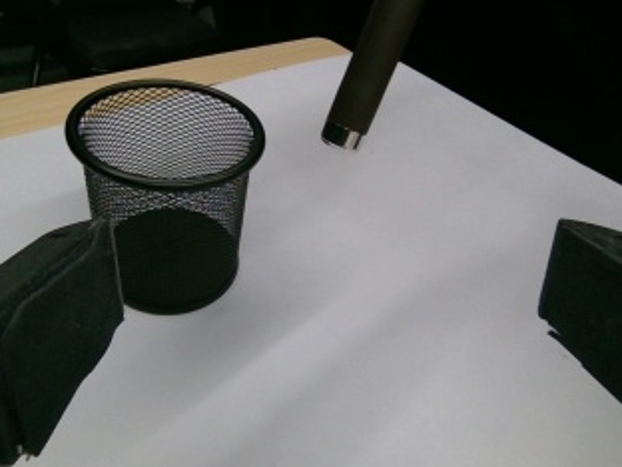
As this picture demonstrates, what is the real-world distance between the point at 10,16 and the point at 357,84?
1.18m

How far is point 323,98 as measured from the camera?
463 millimetres

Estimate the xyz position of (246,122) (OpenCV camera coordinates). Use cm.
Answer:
(-3.4, -5.8, 22.5)

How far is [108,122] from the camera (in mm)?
215

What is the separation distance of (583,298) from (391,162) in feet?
1.09

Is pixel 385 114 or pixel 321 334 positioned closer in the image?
pixel 321 334

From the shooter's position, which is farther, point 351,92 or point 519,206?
point 519,206

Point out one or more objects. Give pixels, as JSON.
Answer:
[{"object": "black mesh cup", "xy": [164, 188]}]

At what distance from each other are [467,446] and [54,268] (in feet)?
0.75

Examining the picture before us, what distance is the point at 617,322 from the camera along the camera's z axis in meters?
0.07

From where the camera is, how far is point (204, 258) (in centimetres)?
22.6

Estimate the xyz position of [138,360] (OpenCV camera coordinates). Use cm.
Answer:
(-8.9, 6.5, 22.1)

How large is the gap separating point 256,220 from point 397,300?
0.11 meters

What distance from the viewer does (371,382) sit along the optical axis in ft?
0.80

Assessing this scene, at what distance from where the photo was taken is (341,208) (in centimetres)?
34.2

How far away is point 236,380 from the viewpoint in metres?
0.23

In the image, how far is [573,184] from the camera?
44.9 cm

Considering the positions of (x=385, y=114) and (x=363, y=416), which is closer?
(x=363, y=416)
